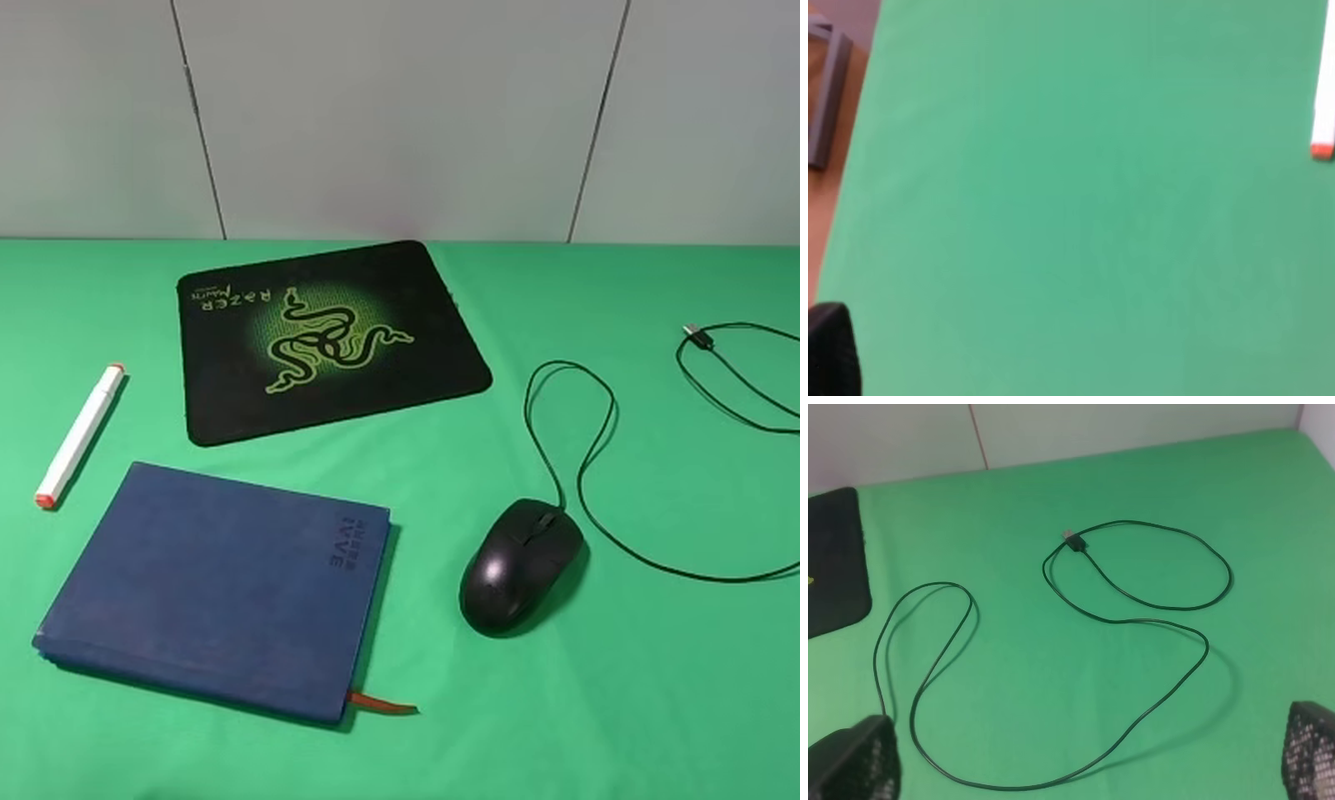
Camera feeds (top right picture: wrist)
**How big is the gap between the gripper tips and the pen at (1332, 44)? A rough figure will do.**
About 0.35 metres.

